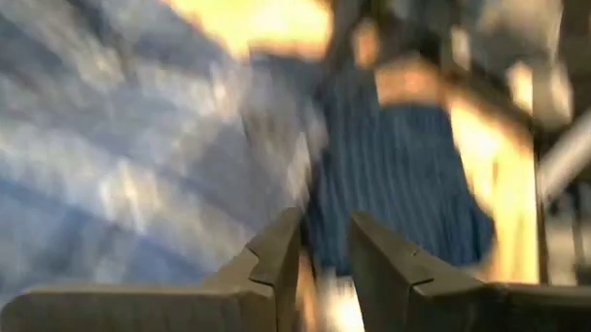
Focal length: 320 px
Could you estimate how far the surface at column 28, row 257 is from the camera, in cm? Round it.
~24 cm.
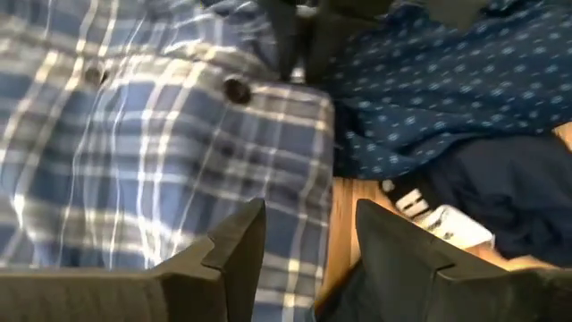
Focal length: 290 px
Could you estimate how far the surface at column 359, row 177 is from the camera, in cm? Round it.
~21 cm.
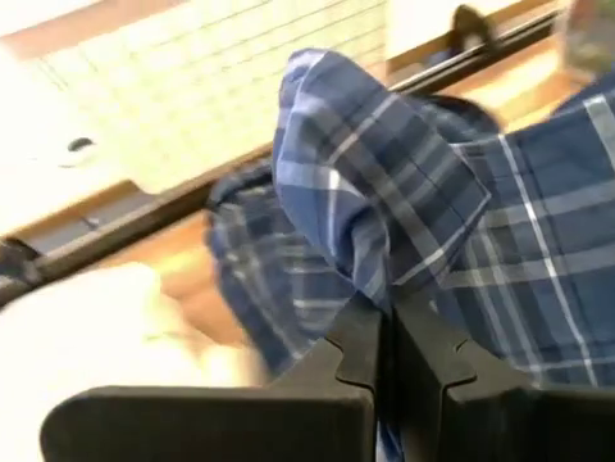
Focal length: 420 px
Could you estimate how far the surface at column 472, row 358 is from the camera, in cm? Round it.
~6 cm.
